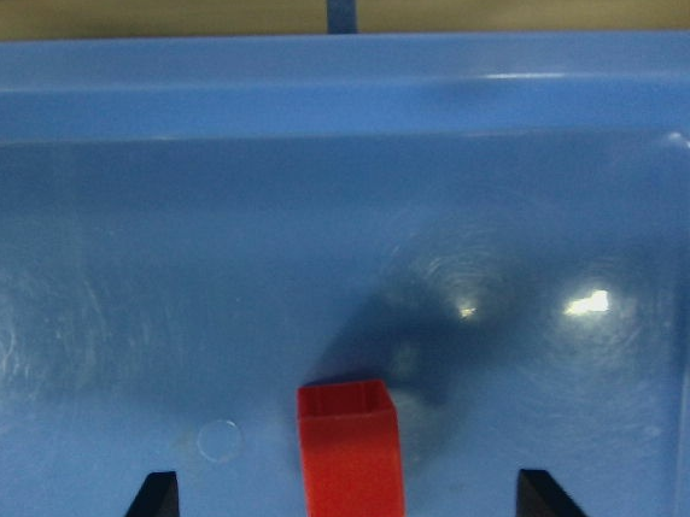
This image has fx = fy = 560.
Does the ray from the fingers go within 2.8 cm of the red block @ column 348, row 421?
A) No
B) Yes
B) Yes

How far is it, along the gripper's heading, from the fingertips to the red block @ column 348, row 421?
12 mm

